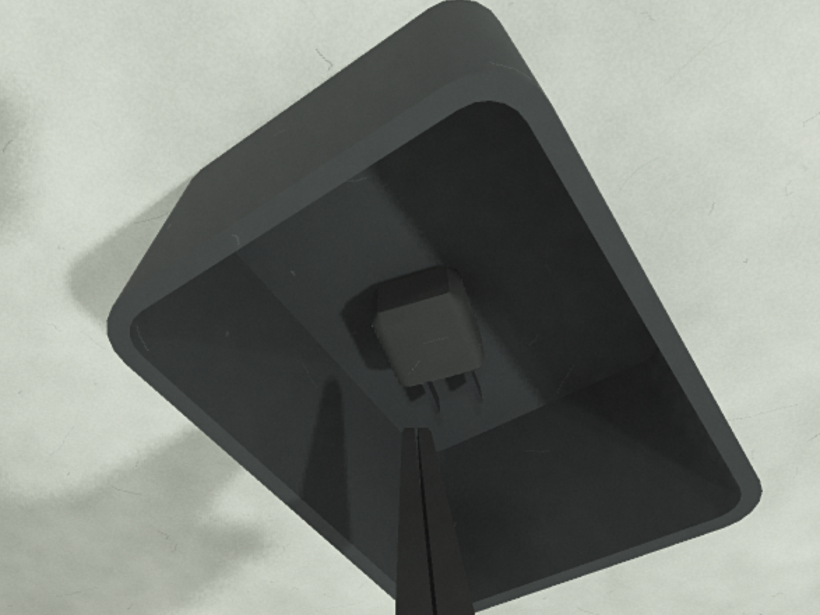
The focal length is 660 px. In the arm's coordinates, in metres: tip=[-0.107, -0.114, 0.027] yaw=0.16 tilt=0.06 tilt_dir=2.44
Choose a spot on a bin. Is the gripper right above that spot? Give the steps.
Bin: at (537, 288)
Going straight down, the gripper lands at: (412, 351)
Offset right in the image ≈ 0.034 m
Offset up in the image ≈ 0.008 m
Image right, in the arm's axes = (cos(yaw), sin(yaw)) = (cos(0.16), sin(0.16)) = (0.987, 0.159)
Image up, in the arm's axes = (-sin(yaw), cos(yaw)) = (-0.159, 0.987)
Move = offset right × image right + offset up × image up = 0.034 × (0.987, 0.159) + 0.008 × (-0.159, 0.987) = (0.032, 0.013) m
Target = tip + move = (-0.107, -0.114) + (0.032, 0.013) = (-0.075, -0.101) m
Distance to move = √(0.032² + 0.013²) = 0.035 m
Lined up (within 0.02 m)? 0.035 ≥ 0.02, so no
